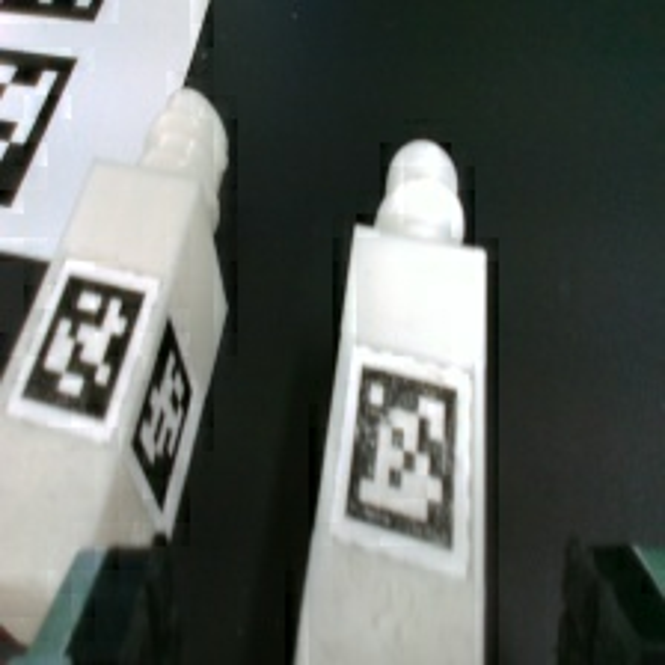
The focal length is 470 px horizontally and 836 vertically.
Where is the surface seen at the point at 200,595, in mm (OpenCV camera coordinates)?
(-33, 36, 112)

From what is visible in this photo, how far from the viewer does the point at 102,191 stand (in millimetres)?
118

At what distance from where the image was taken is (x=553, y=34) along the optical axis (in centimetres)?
18.3

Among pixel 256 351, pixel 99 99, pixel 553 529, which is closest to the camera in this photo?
pixel 553 529

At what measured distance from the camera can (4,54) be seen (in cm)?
19.0

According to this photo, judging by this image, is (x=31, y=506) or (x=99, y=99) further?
(x=99, y=99)

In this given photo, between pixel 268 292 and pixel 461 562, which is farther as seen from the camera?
pixel 268 292

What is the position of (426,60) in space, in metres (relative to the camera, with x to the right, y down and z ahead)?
(0.034, -0.057, 0.179)

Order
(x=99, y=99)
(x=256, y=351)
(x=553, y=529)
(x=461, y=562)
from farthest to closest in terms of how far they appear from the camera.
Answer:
(x=99, y=99), (x=256, y=351), (x=553, y=529), (x=461, y=562)

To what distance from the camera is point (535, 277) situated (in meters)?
0.142

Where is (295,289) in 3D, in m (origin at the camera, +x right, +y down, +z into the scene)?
(-0.013, -0.007, 0.143)

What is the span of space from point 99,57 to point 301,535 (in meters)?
0.142

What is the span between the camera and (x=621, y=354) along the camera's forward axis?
5.19 inches

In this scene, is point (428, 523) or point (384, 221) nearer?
point (428, 523)

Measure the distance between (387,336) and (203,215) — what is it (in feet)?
0.174

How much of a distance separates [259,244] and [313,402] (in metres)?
0.038

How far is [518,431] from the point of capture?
0.124 m

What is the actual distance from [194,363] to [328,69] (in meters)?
0.090

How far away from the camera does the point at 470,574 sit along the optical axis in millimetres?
81

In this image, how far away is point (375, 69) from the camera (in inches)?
7.03

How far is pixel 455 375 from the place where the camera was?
0.312 feet

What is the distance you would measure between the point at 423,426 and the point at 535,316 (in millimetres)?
63

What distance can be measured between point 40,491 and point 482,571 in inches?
3.25
